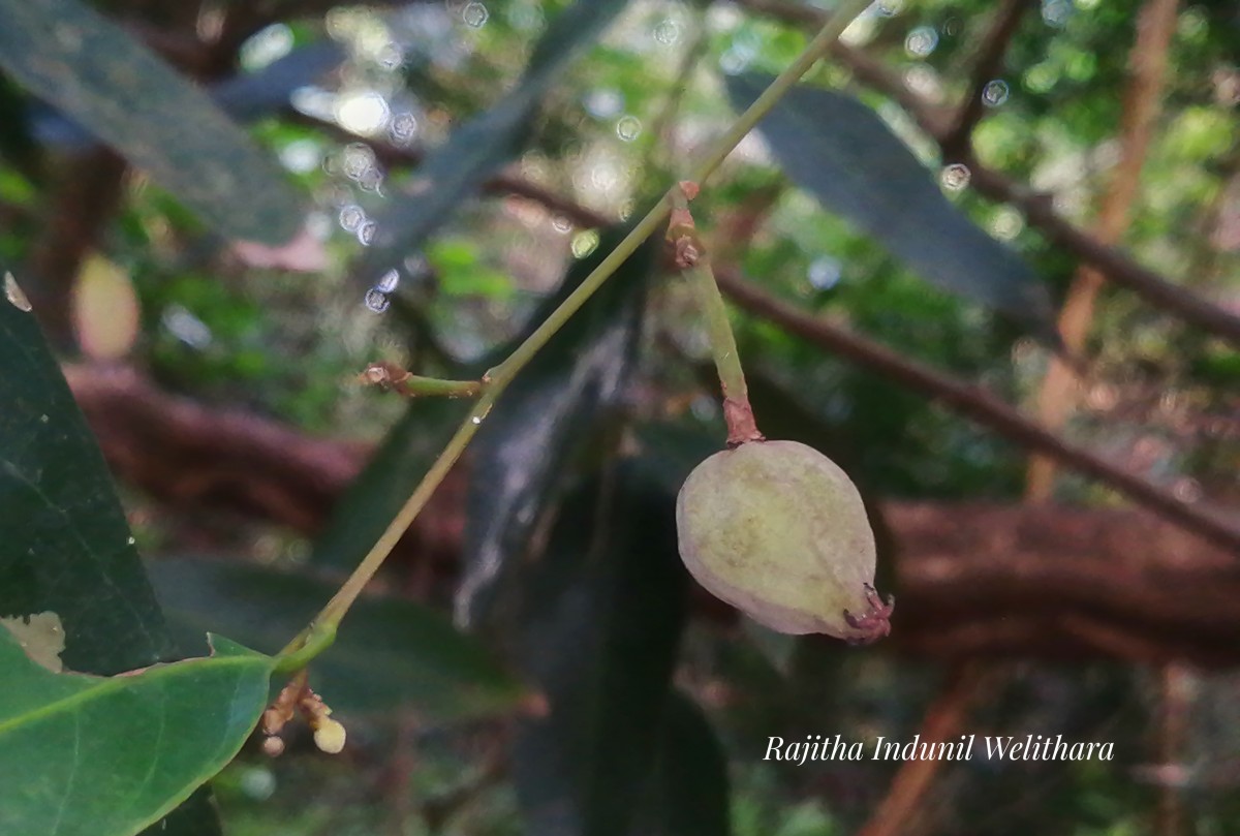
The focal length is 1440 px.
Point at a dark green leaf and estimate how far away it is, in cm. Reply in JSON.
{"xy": [547, 422], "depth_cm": 12.5}
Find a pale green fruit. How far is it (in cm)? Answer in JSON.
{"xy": [780, 538], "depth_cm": 8.7}
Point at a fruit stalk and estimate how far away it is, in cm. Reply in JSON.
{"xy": [714, 320], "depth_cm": 8.7}
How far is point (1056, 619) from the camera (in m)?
0.18
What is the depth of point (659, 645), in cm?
14.1
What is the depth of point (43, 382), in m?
0.10
